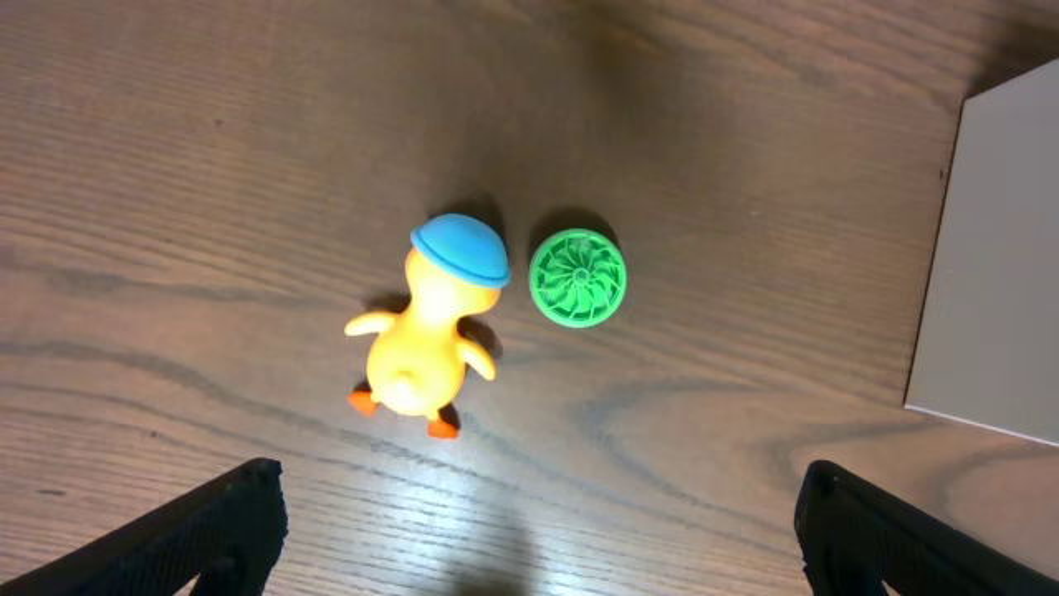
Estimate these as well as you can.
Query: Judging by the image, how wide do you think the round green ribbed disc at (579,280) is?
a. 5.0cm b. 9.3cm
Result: a.
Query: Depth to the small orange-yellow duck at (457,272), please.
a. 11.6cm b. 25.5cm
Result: b.
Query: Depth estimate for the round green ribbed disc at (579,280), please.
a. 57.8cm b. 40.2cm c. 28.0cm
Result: c.
